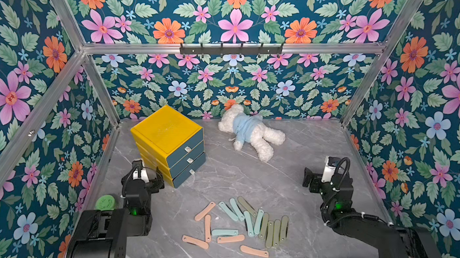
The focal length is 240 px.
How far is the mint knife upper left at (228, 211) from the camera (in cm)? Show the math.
Edges: (219, 202), (236, 220)
True size ≈ 9.5 cm
Size in the image = √((236 - 219)² + (220 - 202)²) = 25 px
Depth = focal length × true size / size in the image = 240 × 9.5 / 25 = 91.2 cm
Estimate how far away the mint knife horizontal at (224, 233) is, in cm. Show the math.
Edges: (211, 233), (238, 233)
True size ≈ 9.8 cm
Size in the image = 238 - 211 = 27 px
Depth = focal length × true size / size in the image = 240 × 9.8 / 27 = 87.1 cm
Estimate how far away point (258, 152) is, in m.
1.061
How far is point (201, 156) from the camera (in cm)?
100.2
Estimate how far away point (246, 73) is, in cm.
105.5
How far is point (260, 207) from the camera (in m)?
0.932
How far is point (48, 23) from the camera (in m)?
0.785
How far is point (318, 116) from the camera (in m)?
1.253
